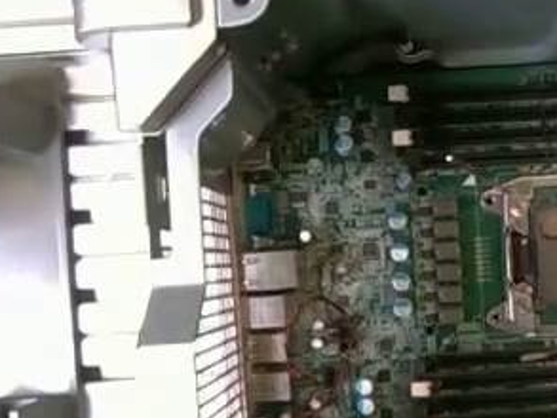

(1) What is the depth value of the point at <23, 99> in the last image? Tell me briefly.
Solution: Somewhere near 38.2 cm.
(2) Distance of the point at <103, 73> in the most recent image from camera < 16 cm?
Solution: no
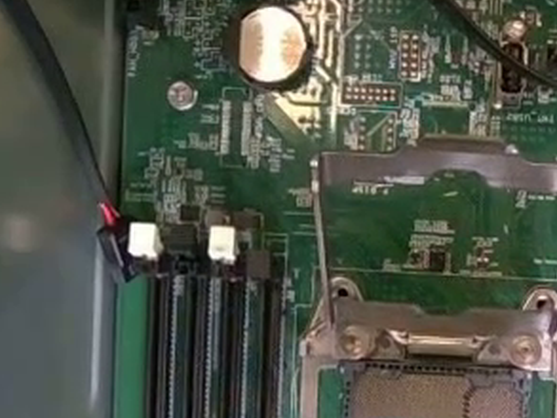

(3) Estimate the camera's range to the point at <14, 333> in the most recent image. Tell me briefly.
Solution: About 17.2 cm from the camera.
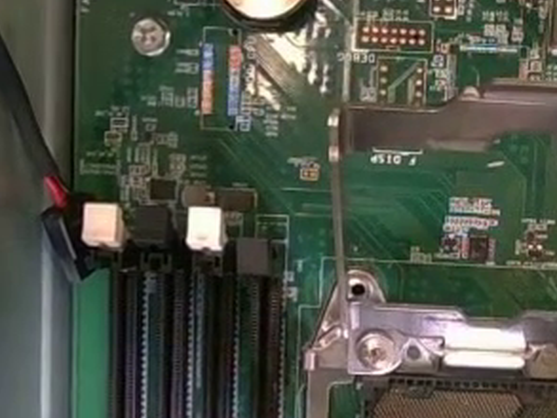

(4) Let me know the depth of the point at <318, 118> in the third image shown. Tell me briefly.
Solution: The camera is 16.5 cm from the point at <318, 118> in the third image shown.
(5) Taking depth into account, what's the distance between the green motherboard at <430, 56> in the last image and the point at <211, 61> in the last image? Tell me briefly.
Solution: Around 4.7 cm.
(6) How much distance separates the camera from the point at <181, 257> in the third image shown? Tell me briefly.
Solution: The point at <181, 257> in the third image shown sits about 15.9 cm away.
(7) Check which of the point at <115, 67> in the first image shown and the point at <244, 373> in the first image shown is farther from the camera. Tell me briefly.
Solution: The point at <244, 373> in the first image shown, I'd say.
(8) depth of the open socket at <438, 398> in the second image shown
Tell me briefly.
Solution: 19.7 cm, roughly.
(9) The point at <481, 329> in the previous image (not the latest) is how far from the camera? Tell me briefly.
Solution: Roughly 19.4 cm from the viewpoint.
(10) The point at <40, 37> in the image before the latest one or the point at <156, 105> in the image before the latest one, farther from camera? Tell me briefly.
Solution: The point at <156, 105> in the image before the latest one is further away.
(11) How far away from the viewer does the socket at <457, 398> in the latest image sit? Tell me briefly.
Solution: It's 15.0 cm away.
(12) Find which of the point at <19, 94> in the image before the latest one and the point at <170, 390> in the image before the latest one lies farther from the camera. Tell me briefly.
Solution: I think the point at <170, 390> in the image before the latest one.
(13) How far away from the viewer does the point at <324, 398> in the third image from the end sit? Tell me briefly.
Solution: Depth: 35.4 cm.
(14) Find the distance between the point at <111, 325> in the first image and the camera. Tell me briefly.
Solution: Estimated at 38.8 cm.
